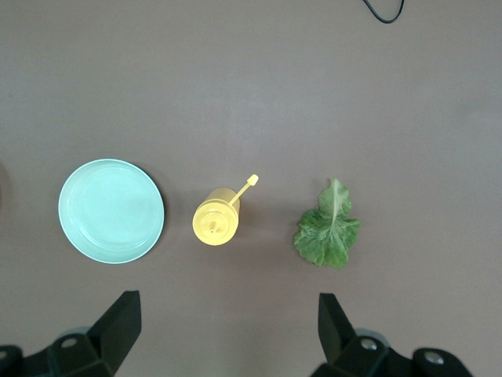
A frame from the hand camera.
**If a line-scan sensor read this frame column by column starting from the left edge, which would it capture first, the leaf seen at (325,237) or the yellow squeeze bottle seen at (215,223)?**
the yellow squeeze bottle

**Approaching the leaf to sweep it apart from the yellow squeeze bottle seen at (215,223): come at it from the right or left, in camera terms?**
left

